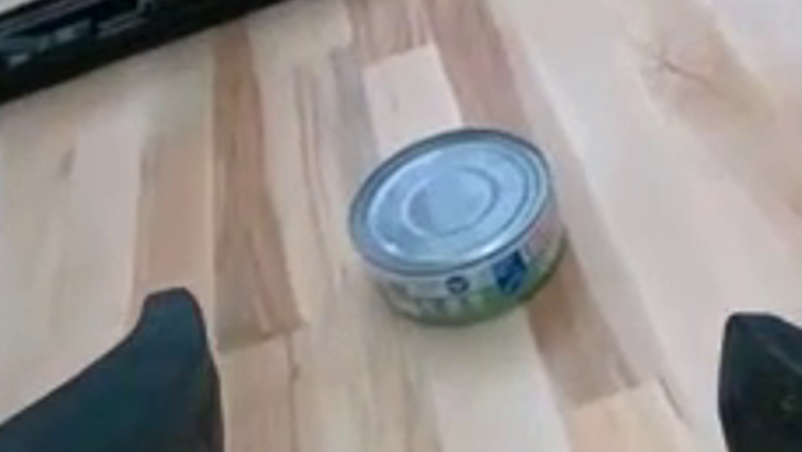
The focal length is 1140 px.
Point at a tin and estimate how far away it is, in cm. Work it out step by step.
Pixel: (457, 226)
Edge pixels: (362, 251), (555, 203)
Span in pixels = √((555 − 362)² + (251 − 203)²) = 199 px
True span ≈ 8.0 cm
Depth = focal length × true span / span in pixels = 1140 × 8.0 / 199 = 45.8 cm
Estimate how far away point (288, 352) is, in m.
0.478
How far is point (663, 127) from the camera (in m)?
0.508
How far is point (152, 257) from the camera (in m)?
0.559
